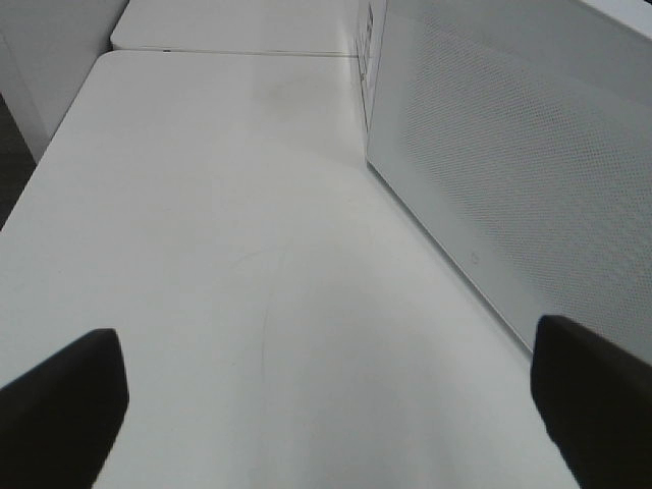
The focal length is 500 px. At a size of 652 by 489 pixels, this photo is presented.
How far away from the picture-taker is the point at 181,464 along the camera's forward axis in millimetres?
333

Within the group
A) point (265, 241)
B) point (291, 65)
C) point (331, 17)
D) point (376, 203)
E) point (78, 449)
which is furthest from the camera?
point (331, 17)

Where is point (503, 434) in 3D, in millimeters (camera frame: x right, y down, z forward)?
(125, 147, 353)

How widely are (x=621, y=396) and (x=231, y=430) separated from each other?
306 mm

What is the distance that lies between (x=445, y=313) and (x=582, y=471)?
0.32 meters

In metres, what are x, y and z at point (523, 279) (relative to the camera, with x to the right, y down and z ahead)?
(0.146, 0.042, 0.372)

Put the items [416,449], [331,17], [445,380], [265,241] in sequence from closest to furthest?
[416,449]
[445,380]
[265,241]
[331,17]

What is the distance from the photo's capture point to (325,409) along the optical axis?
36.0cm

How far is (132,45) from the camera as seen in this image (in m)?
0.70

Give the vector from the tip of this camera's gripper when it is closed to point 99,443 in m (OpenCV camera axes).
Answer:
(-0.047, 0.015, -0.013)

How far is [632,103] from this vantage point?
251 millimetres

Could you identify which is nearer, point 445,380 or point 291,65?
point 445,380

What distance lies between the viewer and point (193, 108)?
2.003ft

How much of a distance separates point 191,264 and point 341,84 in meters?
0.33

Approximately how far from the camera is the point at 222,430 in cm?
34.8

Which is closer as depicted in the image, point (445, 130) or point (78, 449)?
point (78, 449)

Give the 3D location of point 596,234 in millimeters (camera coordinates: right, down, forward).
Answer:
(159, 7, 297)

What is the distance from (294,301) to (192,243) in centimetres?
11.5

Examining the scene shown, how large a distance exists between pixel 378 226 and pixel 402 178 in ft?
0.17

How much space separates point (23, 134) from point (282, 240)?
1.074ft

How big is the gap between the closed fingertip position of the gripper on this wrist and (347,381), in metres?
0.27

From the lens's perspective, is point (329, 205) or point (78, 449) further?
point (329, 205)

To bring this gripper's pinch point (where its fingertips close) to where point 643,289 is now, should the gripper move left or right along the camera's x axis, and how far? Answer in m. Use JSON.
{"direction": "right", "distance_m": 0.175}

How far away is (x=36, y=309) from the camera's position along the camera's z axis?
41.0 cm

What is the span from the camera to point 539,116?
30.9 cm

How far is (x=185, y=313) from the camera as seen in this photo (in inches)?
16.20

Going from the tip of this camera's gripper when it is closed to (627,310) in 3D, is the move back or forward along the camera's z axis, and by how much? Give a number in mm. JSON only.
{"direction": "forward", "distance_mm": 172}
